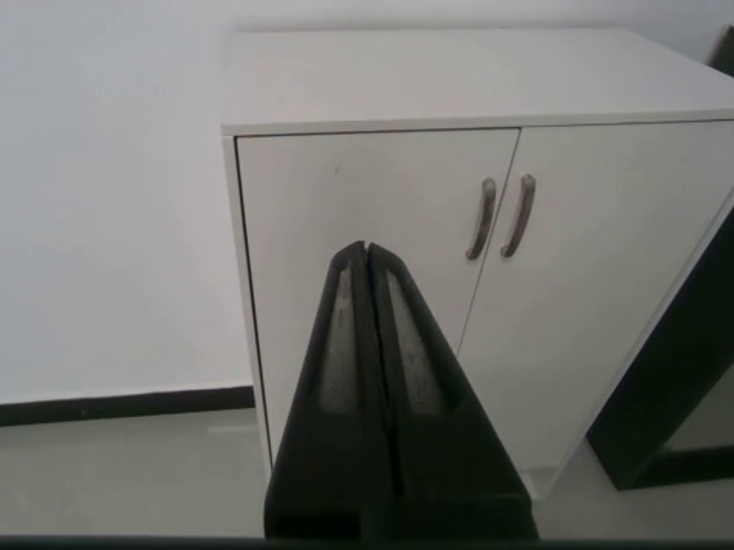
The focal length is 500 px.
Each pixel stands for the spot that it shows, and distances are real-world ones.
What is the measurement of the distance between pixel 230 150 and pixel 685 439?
992mm

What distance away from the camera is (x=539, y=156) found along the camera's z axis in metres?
0.497

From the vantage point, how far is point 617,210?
561 millimetres

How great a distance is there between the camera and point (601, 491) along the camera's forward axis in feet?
3.594

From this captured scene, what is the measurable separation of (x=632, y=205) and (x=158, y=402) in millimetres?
972

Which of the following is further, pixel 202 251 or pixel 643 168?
pixel 202 251

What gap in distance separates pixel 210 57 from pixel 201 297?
433 millimetres

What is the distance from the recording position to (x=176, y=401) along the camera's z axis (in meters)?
1.082

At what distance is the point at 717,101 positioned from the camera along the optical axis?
0.516 m

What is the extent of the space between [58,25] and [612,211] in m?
0.696

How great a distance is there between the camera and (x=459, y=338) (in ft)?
2.148

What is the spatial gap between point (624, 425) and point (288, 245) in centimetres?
85.1

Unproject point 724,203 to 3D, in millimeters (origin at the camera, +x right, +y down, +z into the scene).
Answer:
(390, -78, 585)

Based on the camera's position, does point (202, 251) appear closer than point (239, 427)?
Yes

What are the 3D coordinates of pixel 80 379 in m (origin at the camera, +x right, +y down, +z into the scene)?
(-0.603, 0.220, 1.006)

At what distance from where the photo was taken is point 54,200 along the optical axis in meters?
0.745

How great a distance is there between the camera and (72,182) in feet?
2.405

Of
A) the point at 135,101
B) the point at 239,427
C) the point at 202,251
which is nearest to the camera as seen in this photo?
the point at 135,101

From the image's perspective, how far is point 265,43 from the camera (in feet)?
1.989

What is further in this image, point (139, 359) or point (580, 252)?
point (139, 359)

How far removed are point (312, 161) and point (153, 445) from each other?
871mm

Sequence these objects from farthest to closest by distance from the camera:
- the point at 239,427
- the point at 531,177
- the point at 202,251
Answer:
the point at 239,427 > the point at 202,251 > the point at 531,177

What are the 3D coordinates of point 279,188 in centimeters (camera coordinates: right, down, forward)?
(-8.0, -7.8, 45.1)
